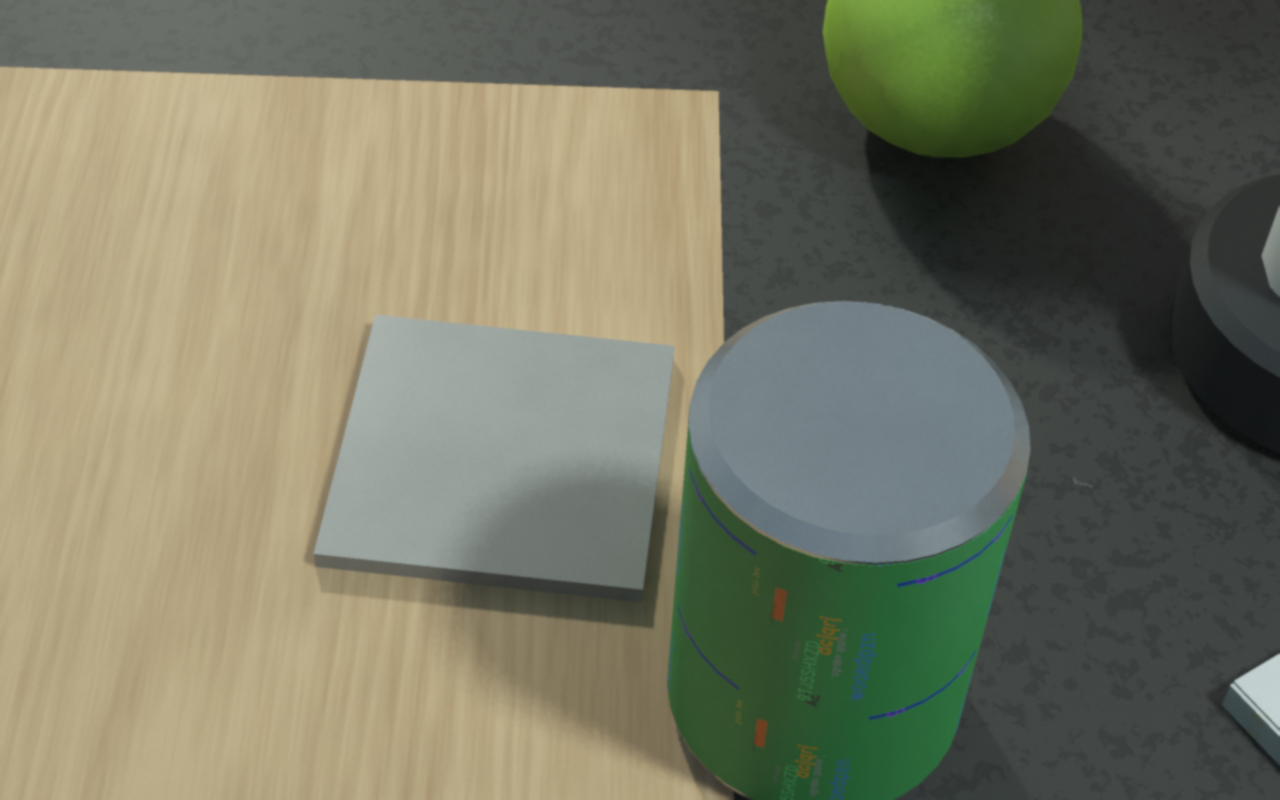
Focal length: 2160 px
Question: Depth reading at the surface at (499, 469)? (in centimetres)
Answer: about 58.5 centimetres

Question: Tell me how far it is between the can at pixel (838, 549) and the tile at pixel (500, 459). (in centimetres)
Answer: about 16.4 centimetres

Question: Estimate the distance from the camera to the tile at pixel (500, 459). (in centimetres)
Answer: about 58.7 centimetres

